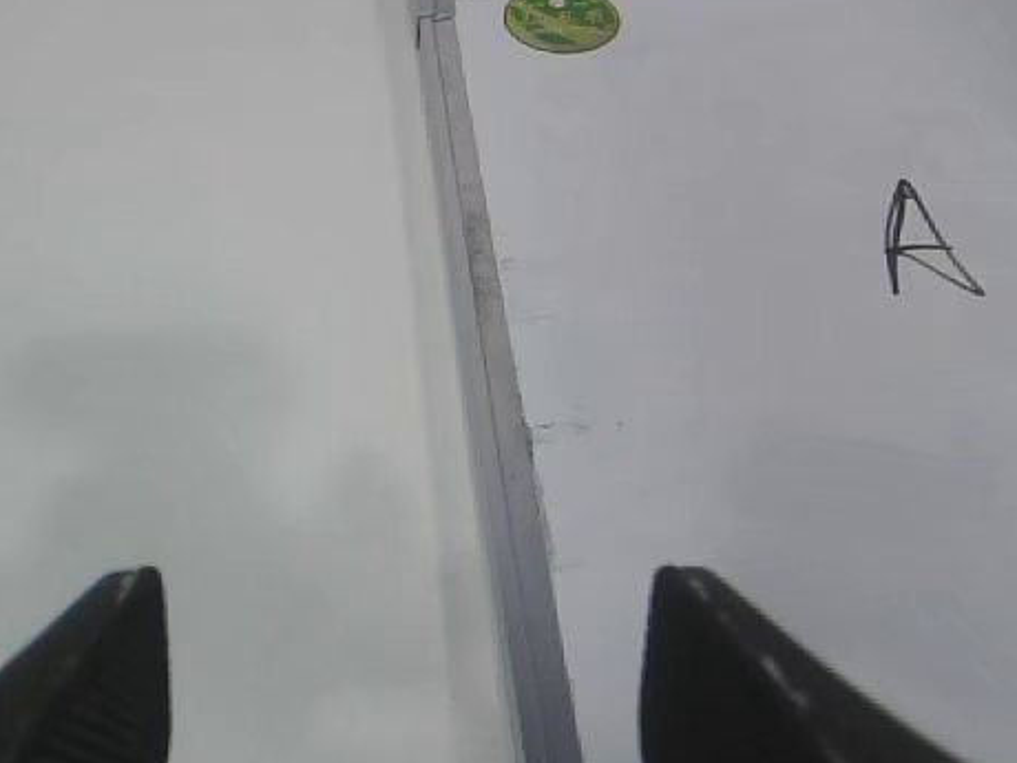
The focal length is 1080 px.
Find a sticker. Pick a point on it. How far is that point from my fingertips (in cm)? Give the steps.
Where the fingertips would meet: pixel (405, 646), depth ≈ 12.0 cm
Sticker: pixel (553, 18), depth ≈ 50.4 cm
Ahead = object depth − fingertip depth = 50.4 − 12.0 = 38.4 cm
Right of the fingertips ≈ 7.6 cm
Down from the fingertips ≈ -18.9 cm
Straight-line distance = √(ahead² + right² + down²) = √(38.4² + 7.6² + (-18.9)²) = 43.5 cm
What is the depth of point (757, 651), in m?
0.10
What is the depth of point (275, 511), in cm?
34.9
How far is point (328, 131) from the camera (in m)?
0.47
